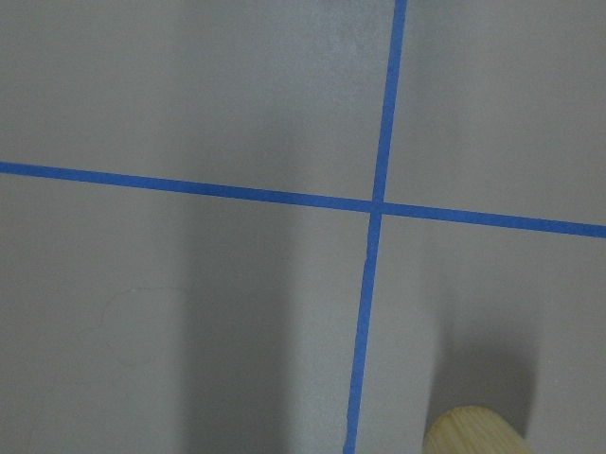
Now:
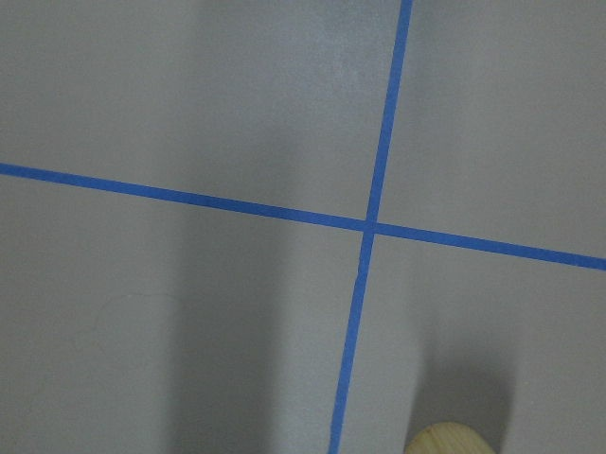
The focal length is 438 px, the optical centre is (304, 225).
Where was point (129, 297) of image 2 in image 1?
[133, 292]
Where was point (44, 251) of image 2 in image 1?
[43, 249]
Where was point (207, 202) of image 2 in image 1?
[207, 191]
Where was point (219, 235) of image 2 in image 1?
[221, 224]
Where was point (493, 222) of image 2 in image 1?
[507, 195]
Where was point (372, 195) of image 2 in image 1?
[378, 174]
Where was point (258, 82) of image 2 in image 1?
[252, 63]
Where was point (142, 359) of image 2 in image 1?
[150, 355]
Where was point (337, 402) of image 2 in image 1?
[352, 390]
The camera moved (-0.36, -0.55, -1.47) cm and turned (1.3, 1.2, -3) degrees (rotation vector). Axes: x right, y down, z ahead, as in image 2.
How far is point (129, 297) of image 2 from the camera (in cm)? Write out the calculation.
In image 1: (133, 292)
Lens distortion: small
Without the rotation = (133, 292) rotated by (-1.3, -1.2, 3) degrees = (118, 293)
Shift in x = 118 - 129 = -11 px
Pixels from centre = 118 - 304 = -186 px
Depth = (focal length * move right - pixels from centre * move ahead) / shift = (438 * (-0.36) - (-186) * (-1.47)) / (-11) = (-157.68 - 273.42) / (-11) = -431.1 / (-11) = 39.2 cm
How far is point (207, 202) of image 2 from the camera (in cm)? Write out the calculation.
In image 1: (207, 191)
Lens distortion: small
Without the rotation = (207, 191) rotated by (-1.3, -1.2, 3) degrees = (199, 196)
Shift in x = 199 - 207 = -8 px, too small to triangulate
Depth ~ 39.2 cm
